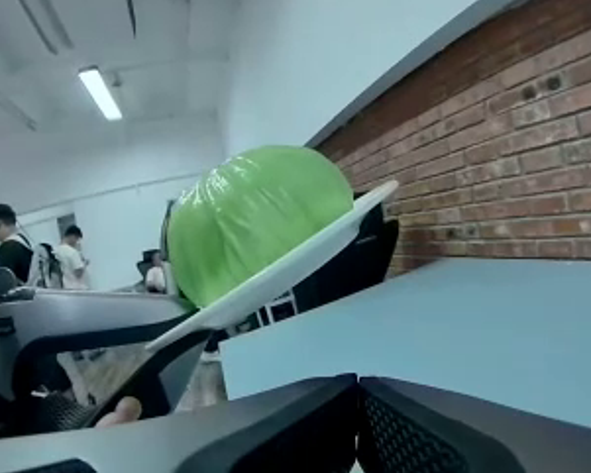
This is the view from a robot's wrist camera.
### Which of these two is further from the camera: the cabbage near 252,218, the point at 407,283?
point at 407,283

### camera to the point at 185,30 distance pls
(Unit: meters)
2.493

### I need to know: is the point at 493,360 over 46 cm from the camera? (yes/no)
No

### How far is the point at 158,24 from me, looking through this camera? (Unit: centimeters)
232.8

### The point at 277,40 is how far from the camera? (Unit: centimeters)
162.0

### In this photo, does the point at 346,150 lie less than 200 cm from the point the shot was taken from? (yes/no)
Yes

